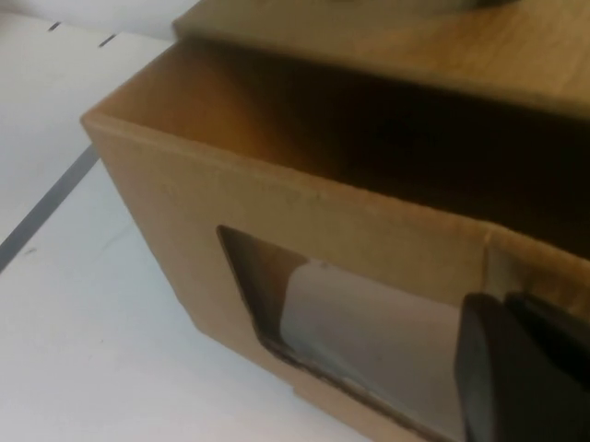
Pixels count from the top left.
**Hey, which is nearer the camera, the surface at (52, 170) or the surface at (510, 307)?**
the surface at (510, 307)

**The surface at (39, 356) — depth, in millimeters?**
436 mm

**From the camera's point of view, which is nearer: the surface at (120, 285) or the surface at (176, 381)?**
the surface at (176, 381)

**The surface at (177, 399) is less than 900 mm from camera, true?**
yes

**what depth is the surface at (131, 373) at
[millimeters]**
407 mm

